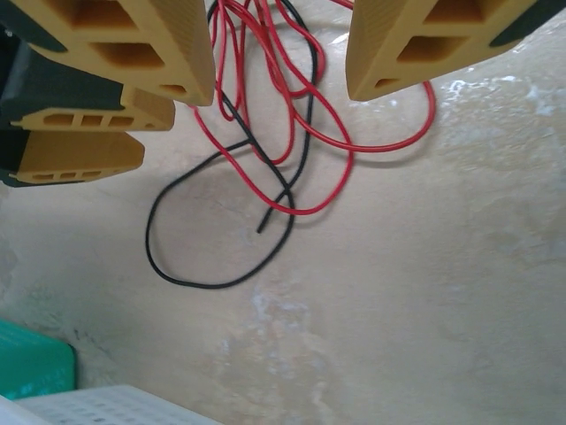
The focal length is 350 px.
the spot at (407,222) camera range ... 0.176 m
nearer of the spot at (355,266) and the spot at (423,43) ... the spot at (423,43)
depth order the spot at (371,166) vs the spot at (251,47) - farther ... the spot at (251,47)
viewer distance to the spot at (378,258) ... 0.183 m
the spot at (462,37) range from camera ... 0.064 m
